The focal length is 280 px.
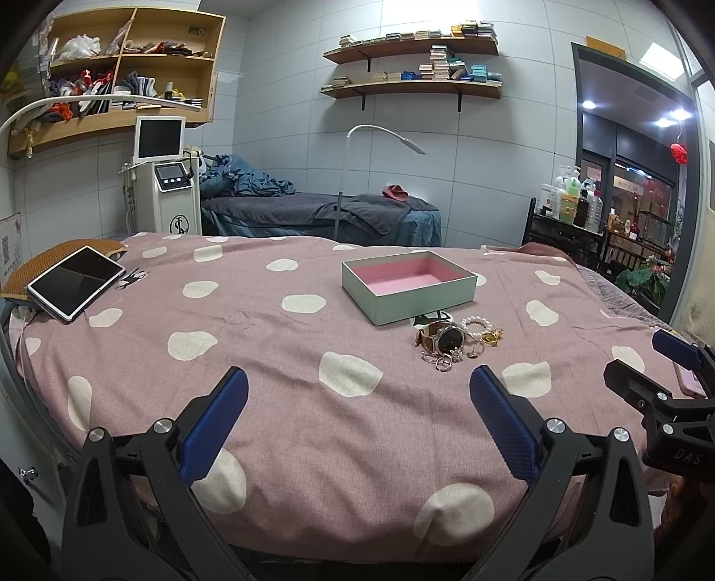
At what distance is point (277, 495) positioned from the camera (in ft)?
0.531

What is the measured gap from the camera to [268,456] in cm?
18.8

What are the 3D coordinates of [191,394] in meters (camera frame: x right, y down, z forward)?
(-0.167, 0.107, 0.225)

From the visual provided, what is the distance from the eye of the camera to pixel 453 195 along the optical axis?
1540mm

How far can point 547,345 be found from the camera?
12.22 inches

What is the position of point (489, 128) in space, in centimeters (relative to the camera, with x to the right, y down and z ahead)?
(77.3, -93.3, 126.9)

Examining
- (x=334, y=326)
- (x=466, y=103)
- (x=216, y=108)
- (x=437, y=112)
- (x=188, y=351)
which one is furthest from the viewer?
(x=216, y=108)

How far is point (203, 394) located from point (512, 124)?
1759 mm

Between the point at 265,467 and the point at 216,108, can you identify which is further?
the point at 216,108

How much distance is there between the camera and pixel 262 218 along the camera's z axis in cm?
143.3

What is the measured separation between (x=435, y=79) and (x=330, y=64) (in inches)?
38.82

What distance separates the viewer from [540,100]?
1021mm

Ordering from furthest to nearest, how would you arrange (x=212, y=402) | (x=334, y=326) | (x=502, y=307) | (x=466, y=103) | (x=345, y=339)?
(x=466, y=103), (x=502, y=307), (x=334, y=326), (x=345, y=339), (x=212, y=402)

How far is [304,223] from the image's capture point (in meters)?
1.270

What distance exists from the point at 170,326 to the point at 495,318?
1.615 ft

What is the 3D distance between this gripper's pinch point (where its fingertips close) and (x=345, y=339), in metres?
0.220

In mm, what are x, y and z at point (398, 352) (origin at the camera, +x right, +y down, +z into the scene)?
(51, 78, 329)

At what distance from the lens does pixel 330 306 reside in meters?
0.429

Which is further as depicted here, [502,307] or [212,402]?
[502,307]

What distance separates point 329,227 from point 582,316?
3.413 ft

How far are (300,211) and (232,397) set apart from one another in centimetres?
128.3

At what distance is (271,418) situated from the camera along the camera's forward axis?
0.731 ft

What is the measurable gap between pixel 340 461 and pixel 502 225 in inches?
63.03

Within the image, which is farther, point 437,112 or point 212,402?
point 437,112

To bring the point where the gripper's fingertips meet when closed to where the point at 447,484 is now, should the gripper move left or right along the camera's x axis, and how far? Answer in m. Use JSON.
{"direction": "right", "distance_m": 0.071}

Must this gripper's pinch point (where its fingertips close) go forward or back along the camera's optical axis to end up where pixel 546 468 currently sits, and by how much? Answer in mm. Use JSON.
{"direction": "back", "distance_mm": 86}

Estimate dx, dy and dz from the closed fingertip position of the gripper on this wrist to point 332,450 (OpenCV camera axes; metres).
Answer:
(-0.020, 0.101, 0.070)
